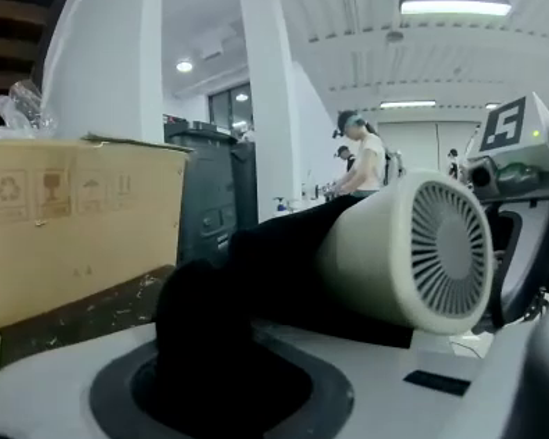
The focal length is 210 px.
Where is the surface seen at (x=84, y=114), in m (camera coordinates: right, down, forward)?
(-0.891, -0.528, 0.675)

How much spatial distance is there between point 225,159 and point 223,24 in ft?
10.09

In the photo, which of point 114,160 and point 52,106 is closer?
point 114,160

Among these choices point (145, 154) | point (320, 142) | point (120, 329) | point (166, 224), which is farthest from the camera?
point (320, 142)

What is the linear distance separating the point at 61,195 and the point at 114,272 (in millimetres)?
176

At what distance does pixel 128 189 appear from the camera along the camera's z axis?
0.30 m

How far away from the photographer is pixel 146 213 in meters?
0.35

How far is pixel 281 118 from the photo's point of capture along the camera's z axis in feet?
4.11

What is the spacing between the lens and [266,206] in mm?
1386

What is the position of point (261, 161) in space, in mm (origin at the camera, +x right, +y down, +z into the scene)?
(-72, -374, 1343)

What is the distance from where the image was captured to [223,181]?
1.15 metres

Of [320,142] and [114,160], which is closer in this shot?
[114,160]

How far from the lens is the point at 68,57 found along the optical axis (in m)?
0.70

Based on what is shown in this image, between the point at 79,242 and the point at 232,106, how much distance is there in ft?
18.08

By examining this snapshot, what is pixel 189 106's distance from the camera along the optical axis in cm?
466.4

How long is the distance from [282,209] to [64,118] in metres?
1.41

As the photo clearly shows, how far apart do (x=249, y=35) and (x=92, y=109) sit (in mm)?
1181

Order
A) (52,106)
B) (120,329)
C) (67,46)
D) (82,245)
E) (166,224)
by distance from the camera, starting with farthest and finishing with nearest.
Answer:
(52,106) → (67,46) → (166,224) → (82,245) → (120,329)

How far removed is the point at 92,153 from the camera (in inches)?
8.85

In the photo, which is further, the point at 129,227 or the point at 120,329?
the point at 129,227

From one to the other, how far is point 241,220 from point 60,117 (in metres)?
1.49

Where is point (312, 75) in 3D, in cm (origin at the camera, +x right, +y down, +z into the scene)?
(78.2, -249.8, 336.6)

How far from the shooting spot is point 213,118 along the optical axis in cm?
504.2
